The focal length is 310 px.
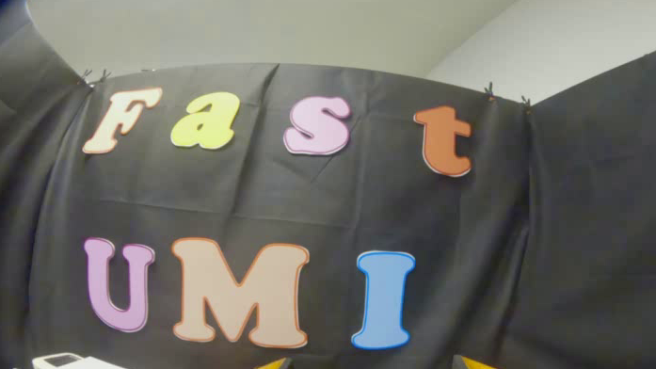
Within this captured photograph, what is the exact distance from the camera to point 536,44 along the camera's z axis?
3.296ft

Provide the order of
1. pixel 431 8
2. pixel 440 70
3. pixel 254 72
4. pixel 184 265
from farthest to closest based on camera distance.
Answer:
1. pixel 440 70
2. pixel 431 8
3. pixel 254 72
4. pixel 184 265

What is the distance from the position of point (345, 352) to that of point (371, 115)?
82.3 cm

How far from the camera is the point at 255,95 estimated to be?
0.937m

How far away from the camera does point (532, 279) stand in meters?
0.698

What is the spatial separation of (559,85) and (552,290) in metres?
0.858

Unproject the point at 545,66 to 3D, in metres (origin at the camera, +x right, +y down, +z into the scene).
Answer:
(0.862, -0.623, 0.933)

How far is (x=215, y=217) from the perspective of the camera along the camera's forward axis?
0.795 metres

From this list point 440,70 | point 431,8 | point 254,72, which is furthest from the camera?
point 440,70

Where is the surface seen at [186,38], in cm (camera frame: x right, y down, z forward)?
(-117.8, -139.3, 198.4)

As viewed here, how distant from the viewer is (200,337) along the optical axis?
26.63 inches

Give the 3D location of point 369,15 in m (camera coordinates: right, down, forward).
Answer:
(0.227, -1.375, 1.805)

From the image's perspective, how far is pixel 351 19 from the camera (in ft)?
6.132

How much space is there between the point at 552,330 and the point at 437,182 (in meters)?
0.615

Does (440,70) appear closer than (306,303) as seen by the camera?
No

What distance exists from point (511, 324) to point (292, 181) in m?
0.842

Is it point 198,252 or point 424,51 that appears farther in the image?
point 424,51

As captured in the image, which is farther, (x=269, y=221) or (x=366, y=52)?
(x=366, y=52)

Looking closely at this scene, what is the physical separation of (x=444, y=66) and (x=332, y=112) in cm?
151.1

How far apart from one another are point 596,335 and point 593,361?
7.8cm

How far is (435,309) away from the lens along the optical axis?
75.2 cm

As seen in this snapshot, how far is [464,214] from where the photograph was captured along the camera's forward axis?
0.852 meters

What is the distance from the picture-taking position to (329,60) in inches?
91.87
